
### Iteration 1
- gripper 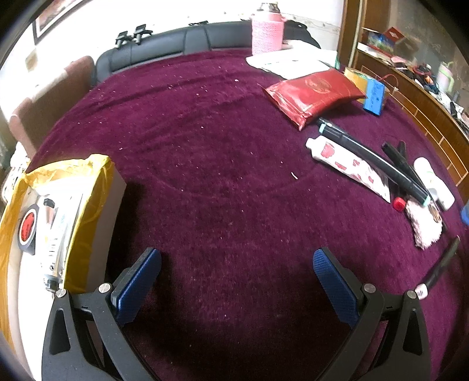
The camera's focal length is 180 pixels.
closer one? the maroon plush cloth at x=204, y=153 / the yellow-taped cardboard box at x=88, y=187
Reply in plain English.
Going with the yellow-taped cardboard box.
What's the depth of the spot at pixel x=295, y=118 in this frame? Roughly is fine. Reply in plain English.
That's 19 cm.
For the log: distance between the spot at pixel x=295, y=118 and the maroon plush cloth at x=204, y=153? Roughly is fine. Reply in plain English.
Around 11 cm, point to point.

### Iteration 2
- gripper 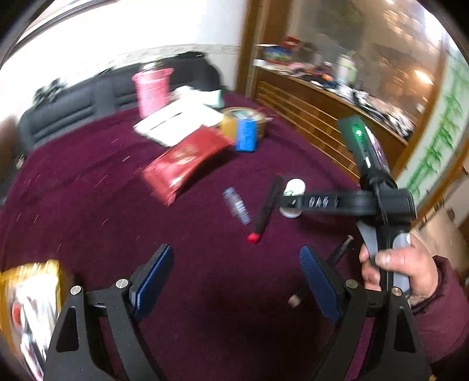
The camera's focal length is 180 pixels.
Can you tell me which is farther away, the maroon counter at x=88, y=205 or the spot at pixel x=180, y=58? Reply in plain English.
The farther one is the spot at pixel x=180, y=58.
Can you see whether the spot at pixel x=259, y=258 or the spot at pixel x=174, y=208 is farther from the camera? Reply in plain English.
The spot at pixel x=174, y=208.

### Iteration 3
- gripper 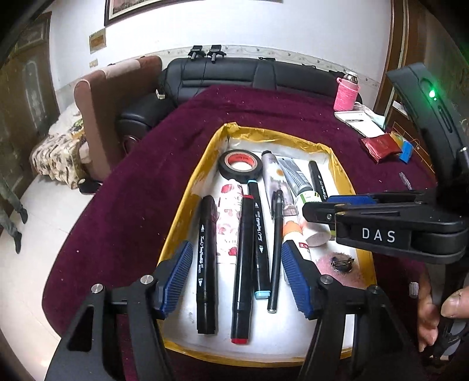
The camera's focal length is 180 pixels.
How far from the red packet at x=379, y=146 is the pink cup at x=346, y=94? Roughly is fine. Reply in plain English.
~29 cm
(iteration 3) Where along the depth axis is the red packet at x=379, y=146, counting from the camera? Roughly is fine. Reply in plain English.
Around 34 cm.
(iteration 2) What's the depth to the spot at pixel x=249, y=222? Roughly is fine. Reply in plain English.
Depth: 25 cm.
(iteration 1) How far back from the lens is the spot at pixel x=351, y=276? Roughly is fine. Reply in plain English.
I'd say 7 cm.
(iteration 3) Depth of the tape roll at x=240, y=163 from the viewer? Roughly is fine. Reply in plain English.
26 cm, roughly.
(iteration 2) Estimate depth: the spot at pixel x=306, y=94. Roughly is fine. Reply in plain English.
It's roughly 84 cm from the lens.
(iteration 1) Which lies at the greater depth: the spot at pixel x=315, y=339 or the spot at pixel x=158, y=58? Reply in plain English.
I'd go with the spot at pixel x=158, y=58.
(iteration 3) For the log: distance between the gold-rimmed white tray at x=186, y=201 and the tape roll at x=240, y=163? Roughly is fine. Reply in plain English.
That's roughly 13 cm.
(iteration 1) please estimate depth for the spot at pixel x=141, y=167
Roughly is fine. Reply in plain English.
I'd estimate 15 cm.
